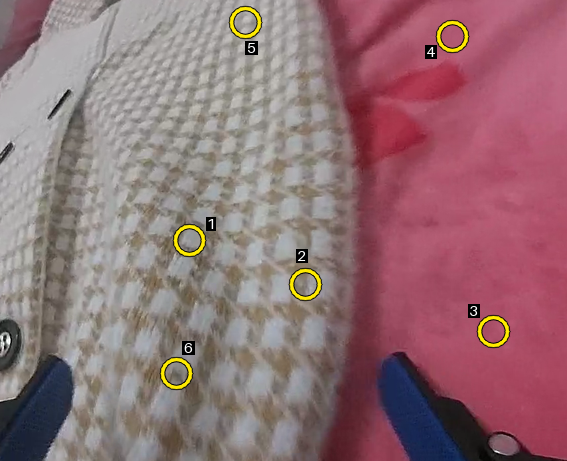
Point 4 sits 6.6 inches from the camera.
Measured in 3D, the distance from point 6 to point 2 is 1.6 inches.
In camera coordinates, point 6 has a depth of 3.9 inches.
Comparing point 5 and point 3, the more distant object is point 5.
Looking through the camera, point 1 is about 5.0 inches away.
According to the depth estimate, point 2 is 4.4 inches from the camera.
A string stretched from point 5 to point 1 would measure 5.6 inches.
